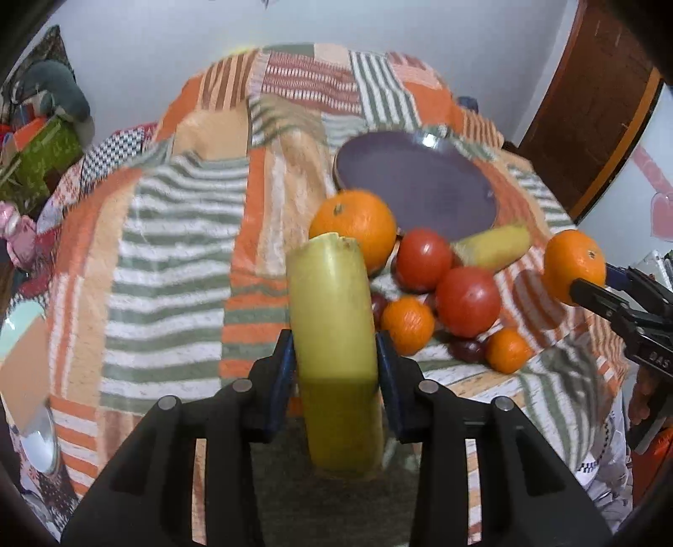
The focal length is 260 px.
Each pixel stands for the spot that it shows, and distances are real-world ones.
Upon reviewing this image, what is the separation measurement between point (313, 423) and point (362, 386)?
0.027 m

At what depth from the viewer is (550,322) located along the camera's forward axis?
17.3 centimetres

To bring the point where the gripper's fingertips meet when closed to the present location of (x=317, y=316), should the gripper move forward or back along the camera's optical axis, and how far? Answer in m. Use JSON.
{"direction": "back", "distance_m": 0.031}

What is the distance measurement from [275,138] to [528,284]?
1.055 ft

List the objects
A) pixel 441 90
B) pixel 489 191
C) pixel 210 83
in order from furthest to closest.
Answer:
pixel 441 90 → pixel 210 83 → pixel 489 191

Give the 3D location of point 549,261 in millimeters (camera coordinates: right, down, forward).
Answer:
(160, -8, 146)

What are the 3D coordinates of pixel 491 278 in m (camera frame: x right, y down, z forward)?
(0.104, 0.005, 0.152)

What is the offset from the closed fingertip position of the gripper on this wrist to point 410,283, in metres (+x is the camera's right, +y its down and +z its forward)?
(0.054, -0.026, 0.054)

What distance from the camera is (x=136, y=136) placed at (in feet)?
1.548

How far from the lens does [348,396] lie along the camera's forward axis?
93mm

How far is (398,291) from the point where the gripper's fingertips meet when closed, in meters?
0.079

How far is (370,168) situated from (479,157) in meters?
0.210

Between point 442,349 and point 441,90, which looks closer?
point 442,349

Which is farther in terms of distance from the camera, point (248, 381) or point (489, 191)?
point (489, 191)

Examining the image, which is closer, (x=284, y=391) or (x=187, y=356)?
(x=284, y=391)

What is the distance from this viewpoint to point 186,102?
1.109 feet

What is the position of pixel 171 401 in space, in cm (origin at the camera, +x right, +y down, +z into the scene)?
(-5.3, 4.1, 6.2)

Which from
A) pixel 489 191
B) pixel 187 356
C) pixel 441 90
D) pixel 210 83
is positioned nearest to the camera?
pixel 187 356

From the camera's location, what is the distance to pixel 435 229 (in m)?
0.232

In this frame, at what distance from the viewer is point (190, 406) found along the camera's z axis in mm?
64

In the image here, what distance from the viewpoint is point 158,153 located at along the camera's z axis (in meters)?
0.294

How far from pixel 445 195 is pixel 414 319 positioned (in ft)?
0.601

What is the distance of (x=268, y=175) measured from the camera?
0.854 ft

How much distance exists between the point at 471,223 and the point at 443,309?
132 mm

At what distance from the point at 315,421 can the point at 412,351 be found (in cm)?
8.1

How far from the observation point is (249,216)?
0.229 m

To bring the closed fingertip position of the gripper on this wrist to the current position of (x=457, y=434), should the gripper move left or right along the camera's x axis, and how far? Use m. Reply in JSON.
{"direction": "right", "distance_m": 0.033}
